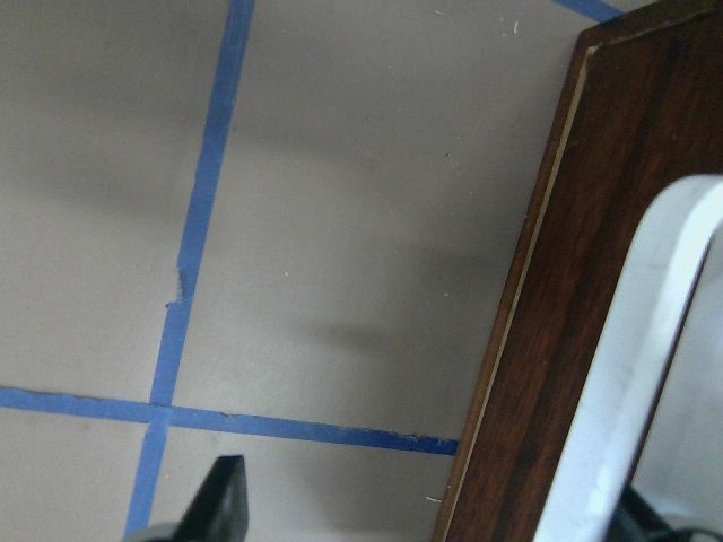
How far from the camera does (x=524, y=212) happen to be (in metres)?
0.279

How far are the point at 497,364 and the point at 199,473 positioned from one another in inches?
6.28

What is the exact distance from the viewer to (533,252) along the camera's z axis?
265mm

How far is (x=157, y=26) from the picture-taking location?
214 millimetres

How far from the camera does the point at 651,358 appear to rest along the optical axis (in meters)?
0.150

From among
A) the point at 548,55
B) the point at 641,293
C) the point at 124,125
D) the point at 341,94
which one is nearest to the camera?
the point at 641,293

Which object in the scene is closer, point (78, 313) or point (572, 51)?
point (78, 313)

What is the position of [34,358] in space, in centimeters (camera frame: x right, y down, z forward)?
(-14.4, 3.9, 22.5)

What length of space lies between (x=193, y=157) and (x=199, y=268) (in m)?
0.049

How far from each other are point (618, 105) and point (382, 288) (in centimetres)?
13.7

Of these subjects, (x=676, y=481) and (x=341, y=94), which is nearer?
(x=676, y=481)

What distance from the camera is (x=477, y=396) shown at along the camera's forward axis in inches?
11.22

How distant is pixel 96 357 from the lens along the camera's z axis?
23.2 centimetres

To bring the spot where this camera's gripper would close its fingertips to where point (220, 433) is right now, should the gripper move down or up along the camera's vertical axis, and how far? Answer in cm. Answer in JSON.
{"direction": "down", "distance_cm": 2.1}

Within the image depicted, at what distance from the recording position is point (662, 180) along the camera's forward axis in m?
0.198

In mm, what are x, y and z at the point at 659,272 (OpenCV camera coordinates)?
(84, 1, 151)

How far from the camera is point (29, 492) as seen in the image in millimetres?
235

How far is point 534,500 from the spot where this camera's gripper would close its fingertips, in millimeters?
100

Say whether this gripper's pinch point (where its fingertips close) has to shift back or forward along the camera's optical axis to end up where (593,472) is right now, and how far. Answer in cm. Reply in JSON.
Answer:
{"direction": "back", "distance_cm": 2.8}

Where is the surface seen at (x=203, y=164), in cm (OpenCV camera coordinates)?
(-7.2, -4.5, 22.9)

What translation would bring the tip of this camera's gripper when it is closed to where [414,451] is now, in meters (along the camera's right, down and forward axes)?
(0.014, 0.040, 0.126)

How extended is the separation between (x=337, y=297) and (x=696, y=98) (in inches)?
6.70

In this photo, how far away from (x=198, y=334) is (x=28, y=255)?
0.252ft

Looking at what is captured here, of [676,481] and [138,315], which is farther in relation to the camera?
[138,315]

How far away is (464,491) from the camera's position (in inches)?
10.94

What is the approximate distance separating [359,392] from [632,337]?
0.150 metres

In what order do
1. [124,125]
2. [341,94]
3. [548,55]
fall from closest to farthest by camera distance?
[124,125] < [341,94] < [548,55]
